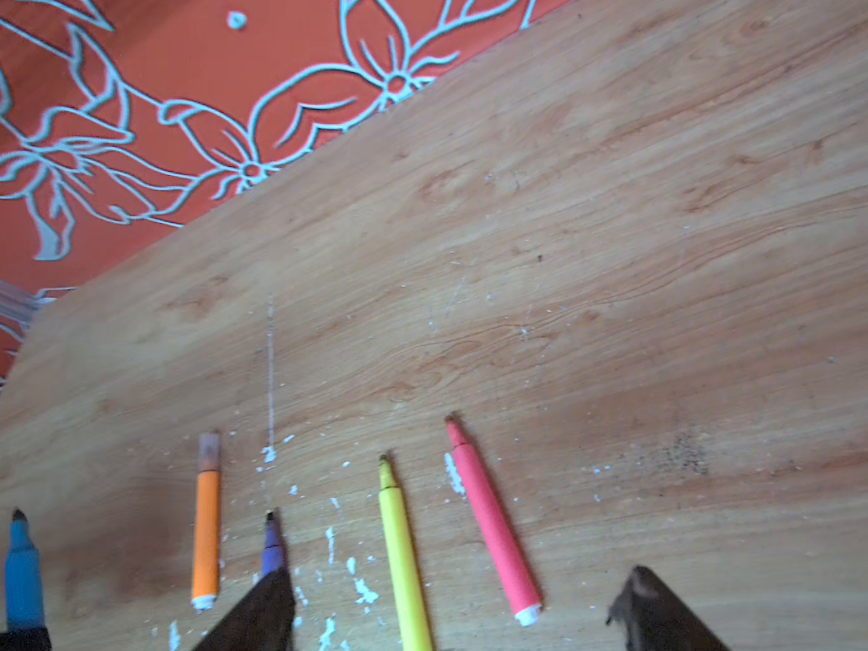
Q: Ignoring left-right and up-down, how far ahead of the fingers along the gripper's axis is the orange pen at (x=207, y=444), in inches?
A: Looks like 9.7 in.
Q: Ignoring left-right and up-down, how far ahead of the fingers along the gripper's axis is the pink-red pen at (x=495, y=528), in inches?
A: Looks like 4.4 in.
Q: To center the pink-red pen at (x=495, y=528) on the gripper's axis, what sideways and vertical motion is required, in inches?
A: Shift 0.9 in right and 4.3 in down.
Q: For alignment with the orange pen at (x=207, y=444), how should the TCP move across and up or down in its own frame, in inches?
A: Move 8.7 in left and 6.2 in down.
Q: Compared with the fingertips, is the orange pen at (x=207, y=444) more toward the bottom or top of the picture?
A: The orange pen at (x=207, y=444) is closer to the top edge than the fingertips.
